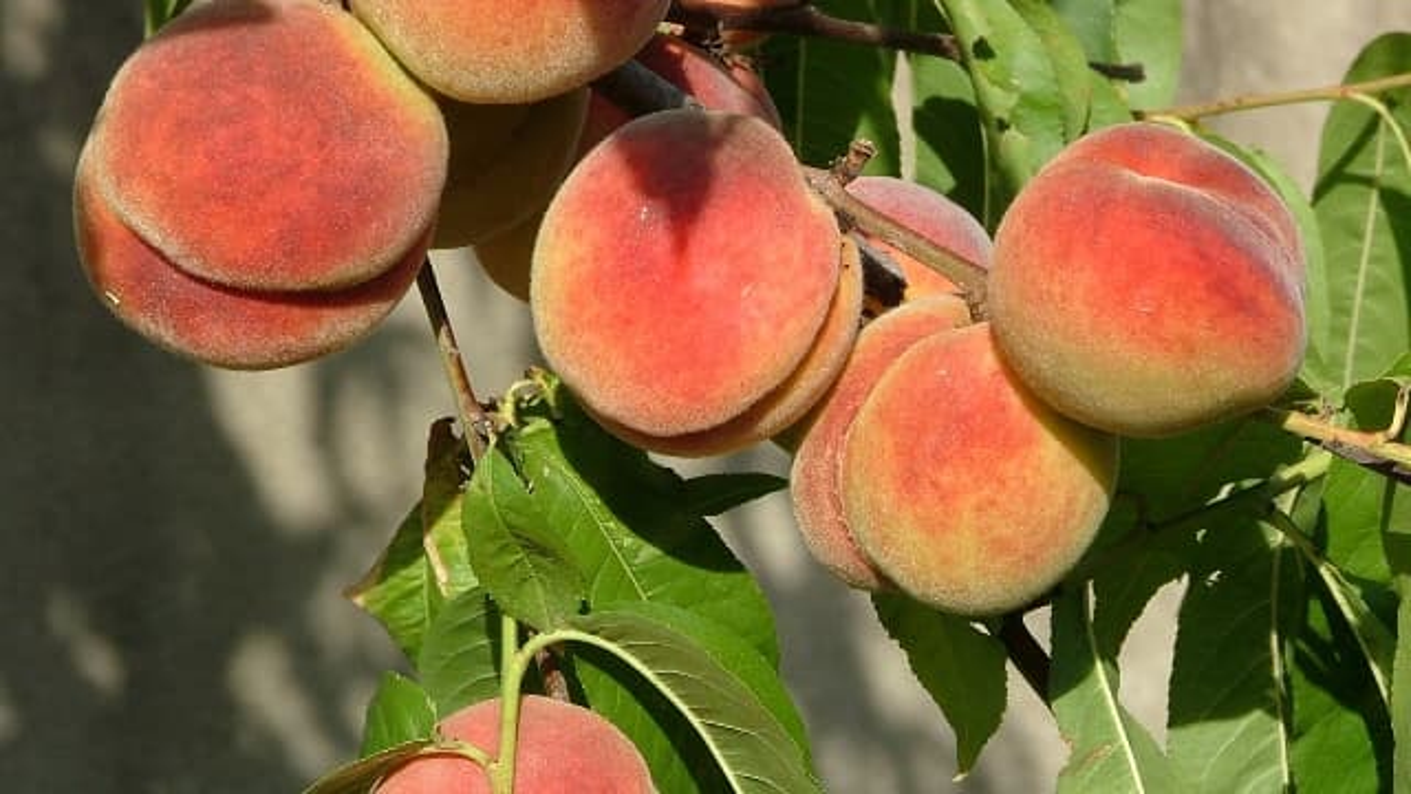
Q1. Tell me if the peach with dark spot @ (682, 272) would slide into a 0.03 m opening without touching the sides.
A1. No.

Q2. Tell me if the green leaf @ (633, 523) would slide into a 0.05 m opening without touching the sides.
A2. Yes.

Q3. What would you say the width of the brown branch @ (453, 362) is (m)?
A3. Roughly 0.005 m.

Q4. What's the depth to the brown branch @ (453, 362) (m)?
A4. Roughly 0.617 m.

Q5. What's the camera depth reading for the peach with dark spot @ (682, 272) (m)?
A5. Roughly 0.577 m.

